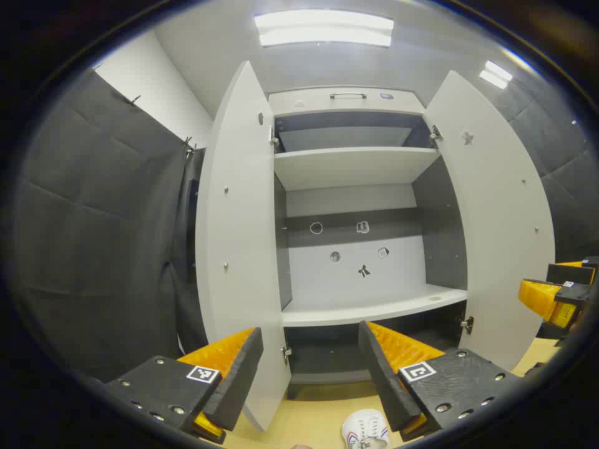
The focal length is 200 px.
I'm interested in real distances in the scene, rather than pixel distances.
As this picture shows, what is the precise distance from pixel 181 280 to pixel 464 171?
1.266 m

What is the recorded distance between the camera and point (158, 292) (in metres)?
0.752

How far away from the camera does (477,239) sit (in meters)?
0.321

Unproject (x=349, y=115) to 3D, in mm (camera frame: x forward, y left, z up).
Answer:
(524, -150, 390)

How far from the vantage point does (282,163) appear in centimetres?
54.7

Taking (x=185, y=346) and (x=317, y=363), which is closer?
(x=317, y=363)

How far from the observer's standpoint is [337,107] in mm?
504

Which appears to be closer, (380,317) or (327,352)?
(380,317)

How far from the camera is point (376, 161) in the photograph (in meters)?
0.534

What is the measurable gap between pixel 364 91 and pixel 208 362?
0.784 m

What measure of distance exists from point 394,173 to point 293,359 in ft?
2.452

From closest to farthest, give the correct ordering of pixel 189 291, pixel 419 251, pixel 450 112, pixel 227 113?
pixel 227 113, pixel 450 112, pixel 419 251, pixel 189 291

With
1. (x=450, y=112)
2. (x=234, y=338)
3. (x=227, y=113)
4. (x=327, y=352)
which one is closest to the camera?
(x=234, y=338)

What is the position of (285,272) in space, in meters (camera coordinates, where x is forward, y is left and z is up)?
(0.605, 0.045, -0.171)

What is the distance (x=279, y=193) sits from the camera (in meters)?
0.616

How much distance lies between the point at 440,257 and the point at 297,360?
559 millimetres

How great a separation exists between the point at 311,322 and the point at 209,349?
0.330m

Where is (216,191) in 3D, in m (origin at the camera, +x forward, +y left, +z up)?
(0.212, 0.095, 0.043)

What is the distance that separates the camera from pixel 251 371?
95 mm

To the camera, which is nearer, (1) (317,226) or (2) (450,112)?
(2) (450,112)

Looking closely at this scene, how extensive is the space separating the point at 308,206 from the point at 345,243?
0.657 ft

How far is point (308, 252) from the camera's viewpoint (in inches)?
27.23

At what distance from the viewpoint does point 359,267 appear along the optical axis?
66.4 centimetres
